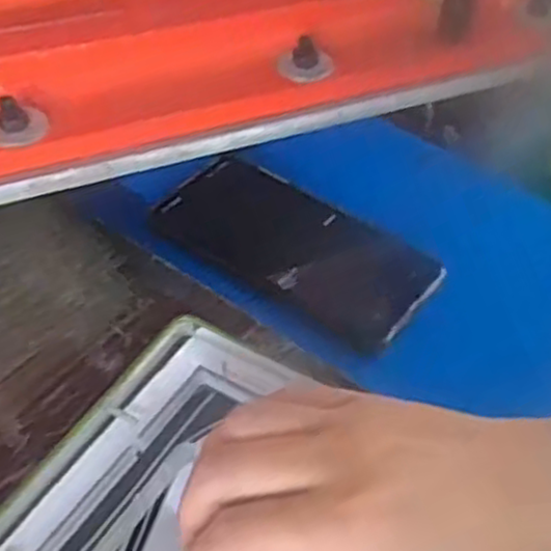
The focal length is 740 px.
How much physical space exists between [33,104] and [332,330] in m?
0.179

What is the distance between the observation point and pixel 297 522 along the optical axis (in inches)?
9.09

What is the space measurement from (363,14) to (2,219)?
0.740ft

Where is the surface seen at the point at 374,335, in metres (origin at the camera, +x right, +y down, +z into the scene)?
(0.052, 0.032, 0.384)

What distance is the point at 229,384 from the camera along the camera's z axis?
33.0 centimetres

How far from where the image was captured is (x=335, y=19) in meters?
0.419

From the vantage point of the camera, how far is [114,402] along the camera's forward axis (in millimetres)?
325

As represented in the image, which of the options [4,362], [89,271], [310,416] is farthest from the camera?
[89,271]

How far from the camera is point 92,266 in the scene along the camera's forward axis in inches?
16.02

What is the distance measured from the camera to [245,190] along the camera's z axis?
0.464 metres

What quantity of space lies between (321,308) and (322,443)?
157 mm

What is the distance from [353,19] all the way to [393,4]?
25mm

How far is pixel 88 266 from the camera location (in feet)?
1.337

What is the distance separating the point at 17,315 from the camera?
15.13 inches

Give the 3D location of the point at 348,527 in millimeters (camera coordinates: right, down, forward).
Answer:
(23, 79, 224)

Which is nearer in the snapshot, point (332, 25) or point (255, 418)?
point (255, 418)

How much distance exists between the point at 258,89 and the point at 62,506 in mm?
232

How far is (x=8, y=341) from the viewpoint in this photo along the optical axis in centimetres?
37.2

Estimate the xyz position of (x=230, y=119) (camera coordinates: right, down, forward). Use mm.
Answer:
(-22, -79, 404)

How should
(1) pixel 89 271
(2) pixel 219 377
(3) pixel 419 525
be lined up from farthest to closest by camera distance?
(1) pixel 89 271 → (2) pixel 219 377 → (3) pixel 419 525

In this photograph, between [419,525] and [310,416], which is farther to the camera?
[310,416]

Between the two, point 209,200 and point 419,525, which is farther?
point 209,200

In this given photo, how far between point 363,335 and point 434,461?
0.139 metres
